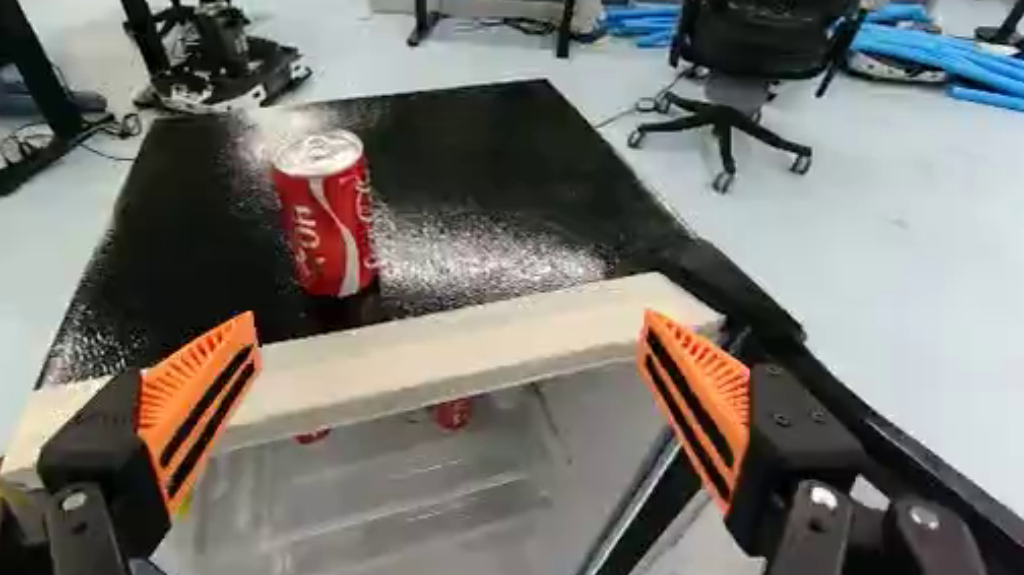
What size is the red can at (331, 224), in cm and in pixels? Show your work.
True size ≈ 11.1 cm
Endpoints: (311, 135), (347, 295)
Size in the image = √((347 - 311)² + (295 - 135)²) = 164 px
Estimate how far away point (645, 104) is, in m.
2.307
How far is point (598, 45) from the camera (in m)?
2.887
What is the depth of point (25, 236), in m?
1.576
